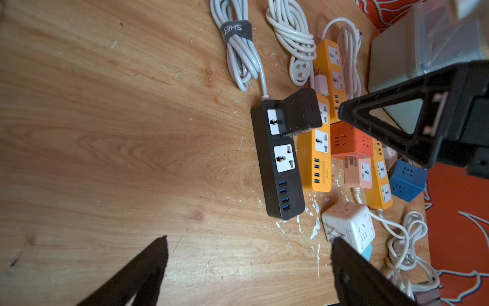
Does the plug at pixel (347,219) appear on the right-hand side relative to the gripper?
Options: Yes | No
Yes
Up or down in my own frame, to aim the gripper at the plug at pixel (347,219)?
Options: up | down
down
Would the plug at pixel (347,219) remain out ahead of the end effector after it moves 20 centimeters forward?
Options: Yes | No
No
